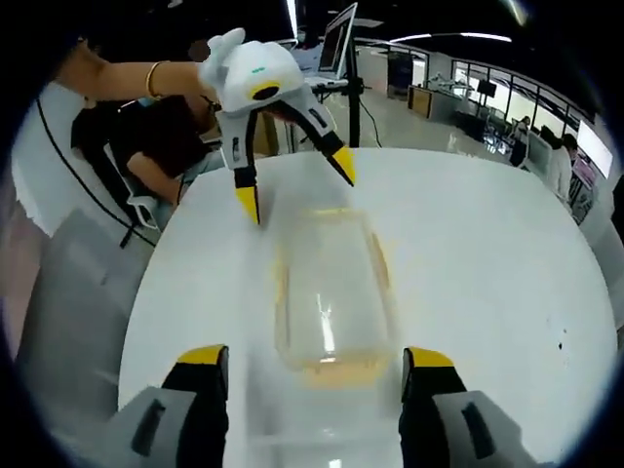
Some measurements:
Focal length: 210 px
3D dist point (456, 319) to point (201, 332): 0.26 metres
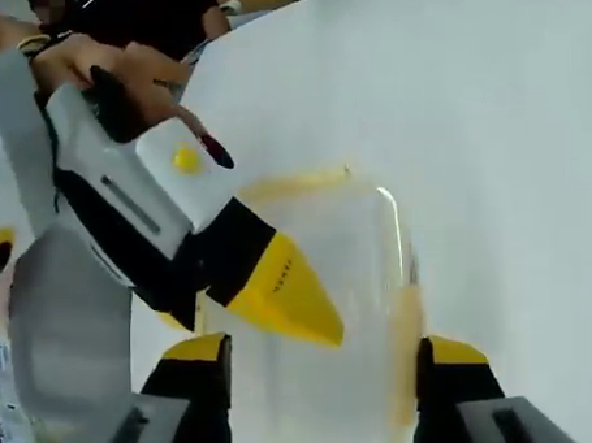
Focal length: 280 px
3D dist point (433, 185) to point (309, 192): 0.10 metres
